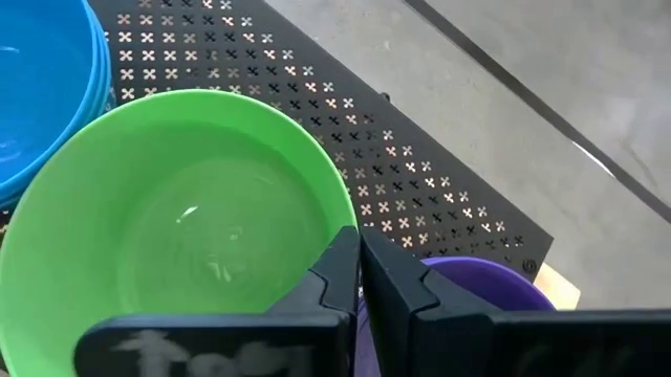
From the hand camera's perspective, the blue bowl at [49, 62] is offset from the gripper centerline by 55 mm up.
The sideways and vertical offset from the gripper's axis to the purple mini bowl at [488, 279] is 62 mm to the right and 41 mm down.
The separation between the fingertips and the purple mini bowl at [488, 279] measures 85 mm.
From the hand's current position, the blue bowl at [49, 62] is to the left.
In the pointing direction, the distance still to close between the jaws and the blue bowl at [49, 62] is 83 mm.
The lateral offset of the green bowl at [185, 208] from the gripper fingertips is 79 mm to the left.
